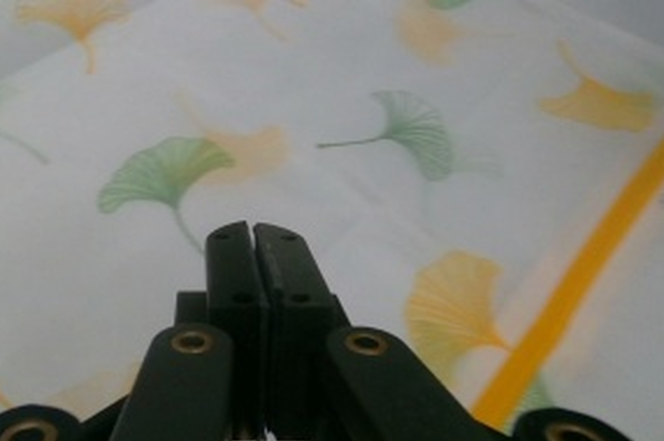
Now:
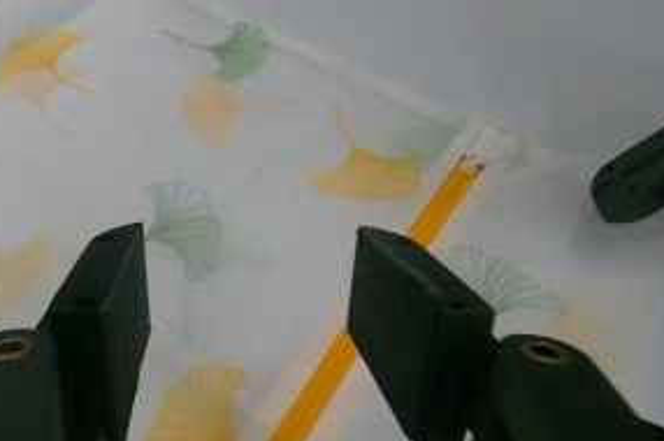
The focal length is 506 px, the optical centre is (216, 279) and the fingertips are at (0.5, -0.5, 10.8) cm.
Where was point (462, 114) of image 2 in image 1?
out of view
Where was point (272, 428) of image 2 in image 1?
[529, 317]
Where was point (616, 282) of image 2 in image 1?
out of view
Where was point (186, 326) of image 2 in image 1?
[427, 219]
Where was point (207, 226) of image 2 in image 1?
[437, 135]
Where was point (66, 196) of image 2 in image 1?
[293, 93]
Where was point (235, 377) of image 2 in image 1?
[488, 267]
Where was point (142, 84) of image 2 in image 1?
[354, 5]
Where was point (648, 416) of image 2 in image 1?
out of view
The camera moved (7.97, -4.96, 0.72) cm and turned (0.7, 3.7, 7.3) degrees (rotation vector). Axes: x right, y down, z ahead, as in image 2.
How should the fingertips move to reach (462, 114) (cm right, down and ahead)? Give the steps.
In image 1: out of view, so can't triangulate
Estimated depth ≈ 26.5 cm
Right of the camera = (x − centre x) × depth ÷ focal length = (462 − 216) × 26.5 ÷ 506 = 12.9 cm
Down from the camera = (y − centre y) × depth ÷ focal length = (114 − 279) × 26.5 ÷ 506 = -8.6 cm
From the fingertips = (right, down, depth) − fingertips = (12.9, -8.6, 26.5) − (0.5, -0.5, 10.8) = (12.4, -8.1, 15.7) cm
Between the fingers? no
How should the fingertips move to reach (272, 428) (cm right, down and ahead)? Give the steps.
In image 1: (529, 317)
Lens distortion: small
With the camera's turn undone = (529, 317) rotated by (-0.7, -3.7, -7.3) degrees = (488, 285)
Shift in x = 488 − 272 = 216 px
Pixels from centre = 488 − 216 = 272 px
Depth = (focal length × move right − pixels from centre × move ahead) ÷ shift = (506 × 7.97 − 272 × 0.72) ÷ 216 = (4032.82 − 195.84) ÷ 216 = 3836.98 ÷ 216 = 17.8 cm
Right of the camera = (x − centre x) × depth ÷ focal length = (272 − 216) × 17.8 ÷ 506 = 2.0 cm
Down from the camera = (y − centre y) × depth ÷ focal length = (428 − 279) × 17.8 ÷ 506 = 5.2 cm
From the fingertips = (right, down, depth) − fingertips = (2.0, 5.2, 17.8) − (0.5, -0.5, 10.8) = (1.5, 5.7, 7.0) cm
Between the fingers? no
